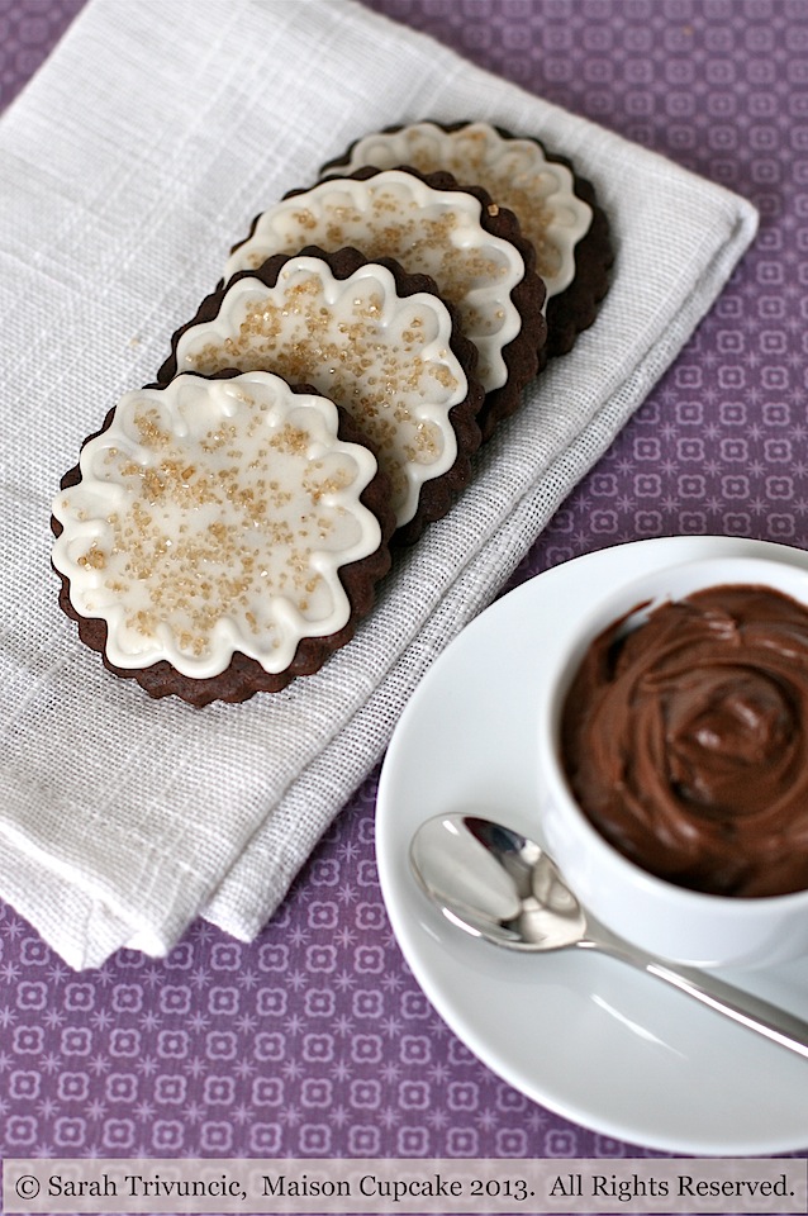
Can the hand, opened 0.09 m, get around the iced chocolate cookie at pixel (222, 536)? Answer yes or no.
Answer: yes
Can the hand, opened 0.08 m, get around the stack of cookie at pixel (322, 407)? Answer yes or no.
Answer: yes
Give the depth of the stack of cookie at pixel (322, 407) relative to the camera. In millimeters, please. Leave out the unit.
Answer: 350
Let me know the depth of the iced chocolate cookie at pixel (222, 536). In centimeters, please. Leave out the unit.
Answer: 34.8
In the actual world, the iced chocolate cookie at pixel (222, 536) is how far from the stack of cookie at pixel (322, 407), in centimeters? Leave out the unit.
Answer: 3.0
